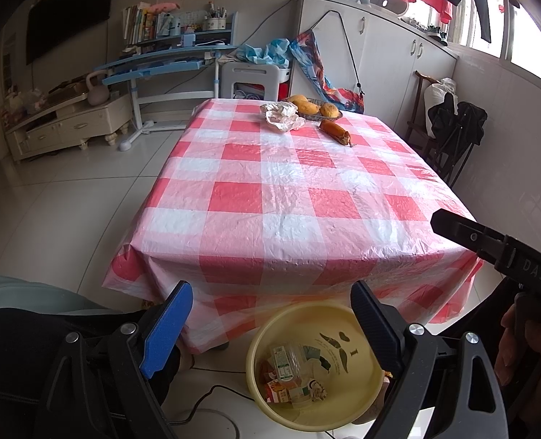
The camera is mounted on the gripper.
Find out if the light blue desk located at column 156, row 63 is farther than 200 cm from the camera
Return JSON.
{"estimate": false}
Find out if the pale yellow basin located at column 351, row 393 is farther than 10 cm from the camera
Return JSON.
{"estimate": true}
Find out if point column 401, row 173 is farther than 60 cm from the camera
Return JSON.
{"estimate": false}
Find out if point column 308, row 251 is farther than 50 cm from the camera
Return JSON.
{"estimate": false}
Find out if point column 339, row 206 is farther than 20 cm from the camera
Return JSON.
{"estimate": true}
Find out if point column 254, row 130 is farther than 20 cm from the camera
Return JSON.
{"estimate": true}
